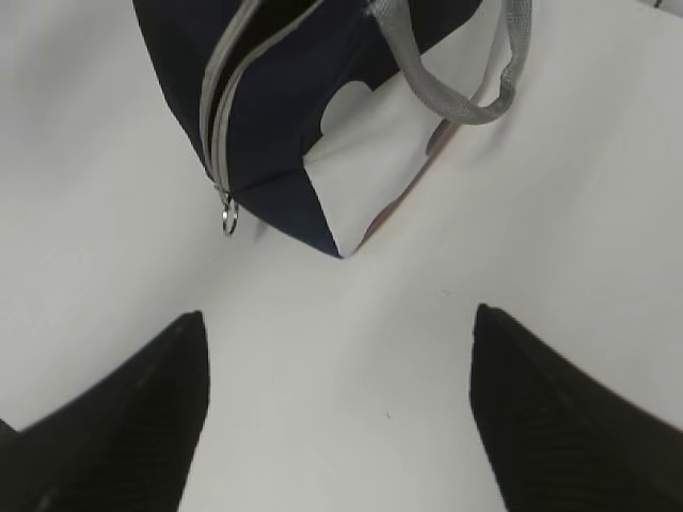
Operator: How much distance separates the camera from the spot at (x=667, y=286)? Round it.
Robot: 39 centimetres
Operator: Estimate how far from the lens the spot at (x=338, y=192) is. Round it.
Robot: 36 centimetres
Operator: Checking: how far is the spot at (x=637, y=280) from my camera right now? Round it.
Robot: 39 centimetres
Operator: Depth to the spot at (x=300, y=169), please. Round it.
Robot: 33 centimetres
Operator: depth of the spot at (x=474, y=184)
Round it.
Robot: 43 centimetres
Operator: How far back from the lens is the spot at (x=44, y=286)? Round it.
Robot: 42 centimetres
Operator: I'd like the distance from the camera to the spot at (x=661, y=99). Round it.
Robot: 44 centimetres
